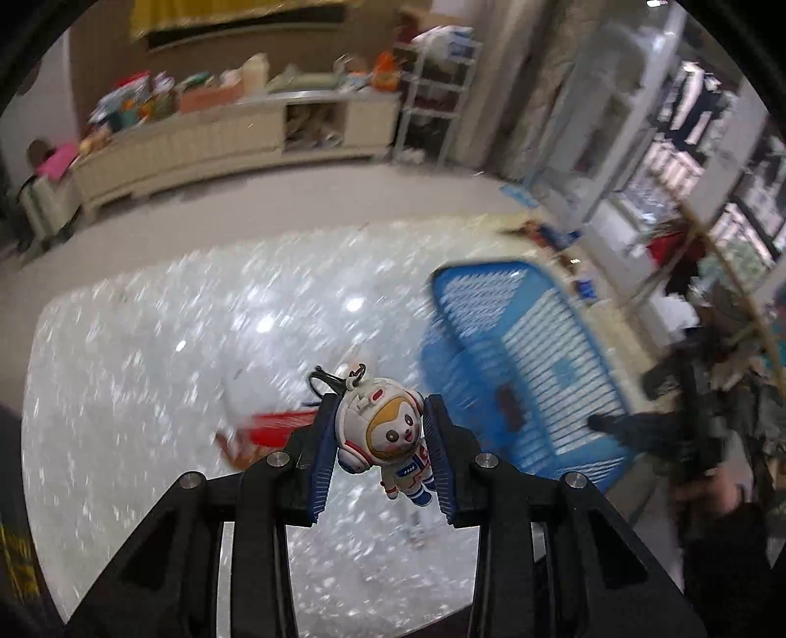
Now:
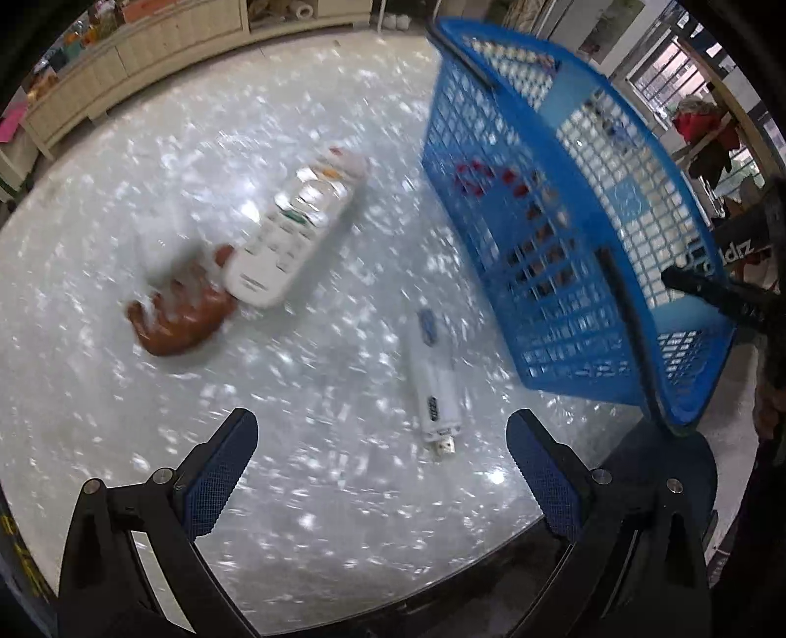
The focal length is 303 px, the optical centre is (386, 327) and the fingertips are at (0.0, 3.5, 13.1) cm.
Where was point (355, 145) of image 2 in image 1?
[371, 337]
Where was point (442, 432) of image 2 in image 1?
[420, 532]
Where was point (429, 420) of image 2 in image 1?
[412, 525]
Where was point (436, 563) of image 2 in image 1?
[414, 616]
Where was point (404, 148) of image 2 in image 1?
[408, 343]
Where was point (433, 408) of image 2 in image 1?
[415, 518]
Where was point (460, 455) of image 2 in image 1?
[431, 547]
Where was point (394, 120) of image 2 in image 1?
[403, 315]
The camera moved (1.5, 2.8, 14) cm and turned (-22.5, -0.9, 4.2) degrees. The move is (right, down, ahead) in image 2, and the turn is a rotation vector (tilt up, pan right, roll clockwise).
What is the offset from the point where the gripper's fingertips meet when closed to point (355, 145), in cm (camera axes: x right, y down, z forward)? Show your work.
Same point in image 1: (371, 337)
Lens distortion: too large to triangulate
Estimated depth ~ 23.6 cm
Right of the camera ~ -2.8 cm
Down from the camera ~ -16.4 cm
From the fingertips = (right, down, depth) - fingertips = (-2.8, -16.4, 23.6) - (0.0, 3.5, 13.1) = (-2.8, -19.9, 10.5) cm
If I closed now, would that point be between the fingertips? no
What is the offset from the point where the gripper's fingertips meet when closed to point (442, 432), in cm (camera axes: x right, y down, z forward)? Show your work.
Same point in image 1: (420, 532)
Lens distortion: too large to triangulate
Estimated depth ~ 18.7 cm
Right of the camera ~ 3.7 cm
Down from the camera ~ 6.9 cm
From the fingertips = (right, down, depth) - fingertips = (3.7, 6.9, 18.7) - (0.0, 3.5, 13.1) = (3.7, 3.4, 5.6) cm
If I closed now, would that point be between the fingertips? no
